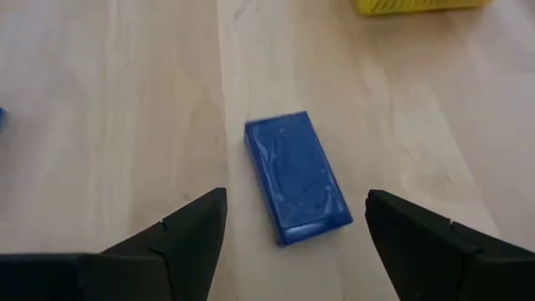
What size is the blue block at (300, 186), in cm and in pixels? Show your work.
Physical size ≈ 6.2 cm
Endpoints: (278, 116), (316, 235)
Size in the image = √((316 - 278)² + (235 - 116)²) = 125 px
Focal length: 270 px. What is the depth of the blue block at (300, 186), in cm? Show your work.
Depth = focal length × physical size / size in the image = 270 × 6.2 / 125 = 13.4 cm
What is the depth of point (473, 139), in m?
0.174
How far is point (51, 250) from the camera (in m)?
0.116
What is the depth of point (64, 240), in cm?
11.9
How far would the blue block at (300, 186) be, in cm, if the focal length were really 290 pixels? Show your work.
Depth = focal length × physical size / size in the image = 290 × 6.2 / 125 = 14.4 cm
